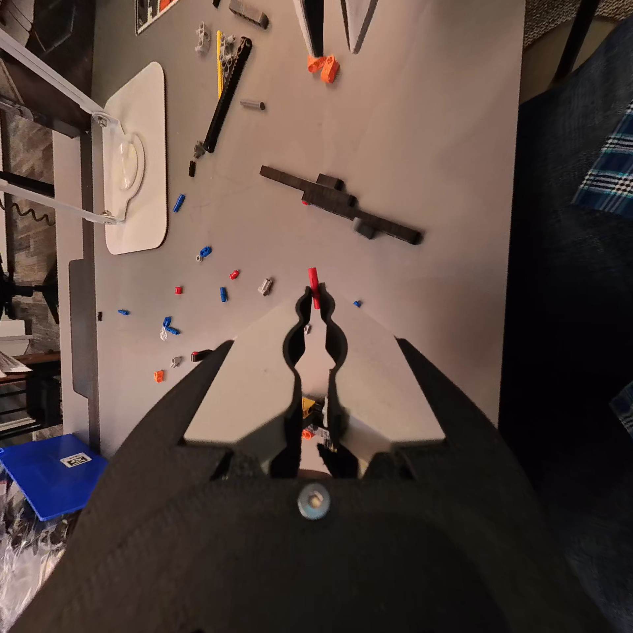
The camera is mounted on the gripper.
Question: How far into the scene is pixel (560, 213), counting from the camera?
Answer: 17.1 centimeters

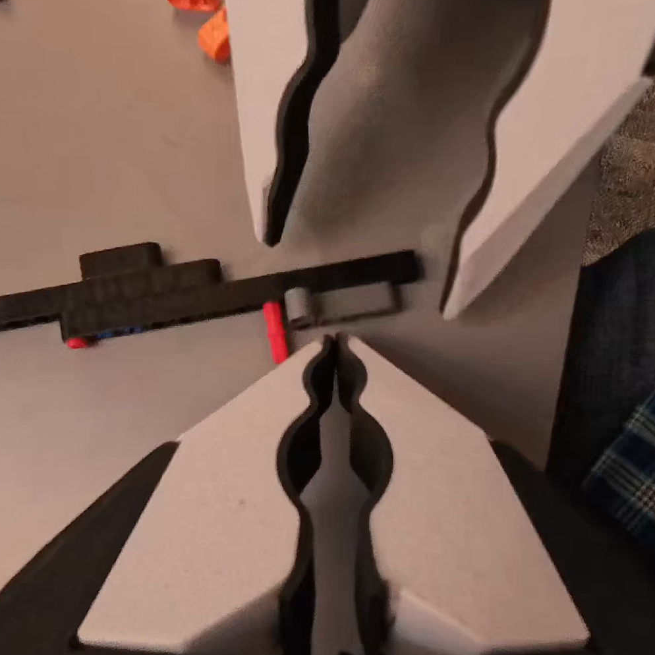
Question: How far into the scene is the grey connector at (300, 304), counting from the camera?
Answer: 15.4 centimeters

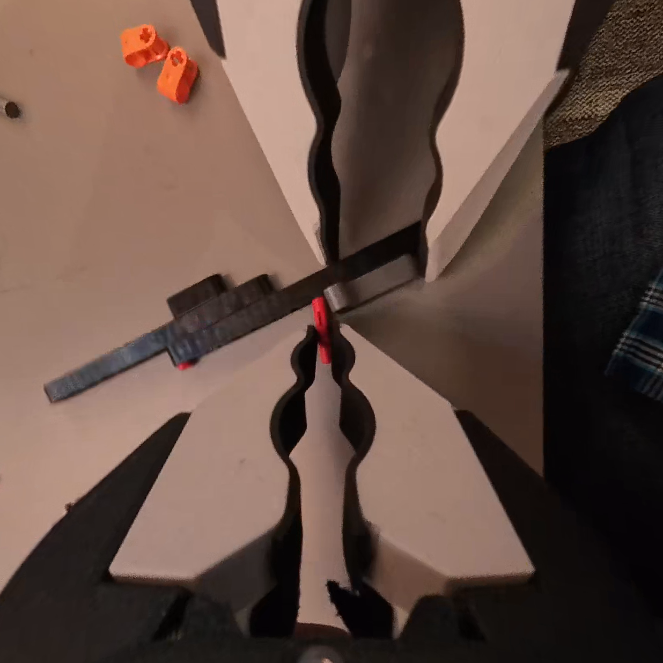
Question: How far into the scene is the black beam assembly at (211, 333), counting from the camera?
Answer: 15.7 centimeters

